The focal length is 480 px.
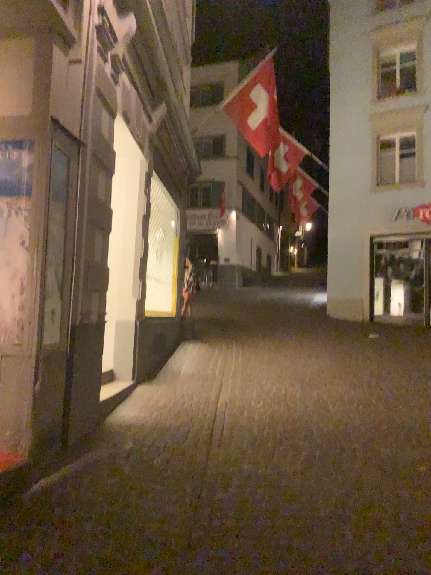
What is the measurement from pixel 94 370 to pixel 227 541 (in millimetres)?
2038

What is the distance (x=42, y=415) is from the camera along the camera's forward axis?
330 cm

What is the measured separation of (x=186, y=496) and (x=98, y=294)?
1.86m

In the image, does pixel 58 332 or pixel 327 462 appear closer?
pixel 58 332

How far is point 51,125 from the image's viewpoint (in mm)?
3387

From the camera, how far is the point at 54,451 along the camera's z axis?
3488 millimetres

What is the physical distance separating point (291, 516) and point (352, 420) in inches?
83.2

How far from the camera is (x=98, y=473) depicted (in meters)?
3.38

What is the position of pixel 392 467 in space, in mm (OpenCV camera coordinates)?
(1399, 1459, 3756)

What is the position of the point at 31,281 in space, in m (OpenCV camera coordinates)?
(-1.27, 0.00, 3.32)

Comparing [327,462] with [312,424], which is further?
[312,424]

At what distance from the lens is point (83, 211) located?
387cm

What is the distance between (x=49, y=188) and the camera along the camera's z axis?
3.37 m

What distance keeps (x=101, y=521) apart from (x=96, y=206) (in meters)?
2.44

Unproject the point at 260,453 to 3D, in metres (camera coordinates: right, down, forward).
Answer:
(0.38, 1.43, 3.96)

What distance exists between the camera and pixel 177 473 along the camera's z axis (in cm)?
351

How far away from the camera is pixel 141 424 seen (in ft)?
14.7

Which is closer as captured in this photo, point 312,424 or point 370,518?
point 370,518

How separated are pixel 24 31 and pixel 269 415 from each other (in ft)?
13.1

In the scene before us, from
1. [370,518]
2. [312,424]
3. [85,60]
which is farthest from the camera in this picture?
[312,424]

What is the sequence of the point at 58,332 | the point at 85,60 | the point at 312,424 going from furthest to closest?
the point at 312,424 → the point at 85,60 → the point at 58,332

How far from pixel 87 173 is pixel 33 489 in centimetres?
237

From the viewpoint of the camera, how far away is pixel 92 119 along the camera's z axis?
3.97 m
